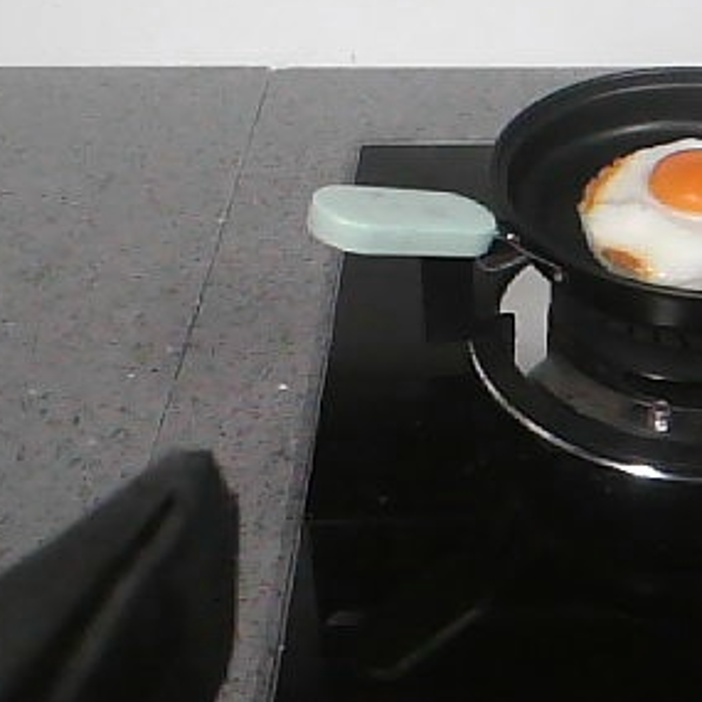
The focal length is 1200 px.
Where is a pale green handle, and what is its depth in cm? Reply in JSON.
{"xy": [380, 222], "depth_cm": 37.4}
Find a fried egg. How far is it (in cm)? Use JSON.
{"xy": [693, 213], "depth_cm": 45.3}
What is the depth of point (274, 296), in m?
0.54
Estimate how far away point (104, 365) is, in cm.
49.7
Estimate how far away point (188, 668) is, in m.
0.10
